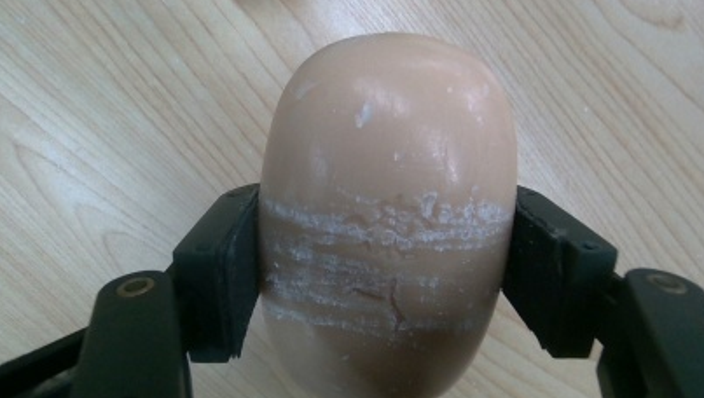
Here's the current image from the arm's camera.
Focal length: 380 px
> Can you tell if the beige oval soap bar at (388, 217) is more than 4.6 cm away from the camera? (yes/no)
Yes
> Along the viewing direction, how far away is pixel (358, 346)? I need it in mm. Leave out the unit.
82
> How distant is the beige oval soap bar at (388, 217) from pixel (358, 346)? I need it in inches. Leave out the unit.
1.2
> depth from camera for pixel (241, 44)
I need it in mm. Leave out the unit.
143
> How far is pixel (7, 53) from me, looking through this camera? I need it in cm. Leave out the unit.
14.2
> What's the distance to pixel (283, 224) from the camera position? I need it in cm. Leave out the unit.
8.0
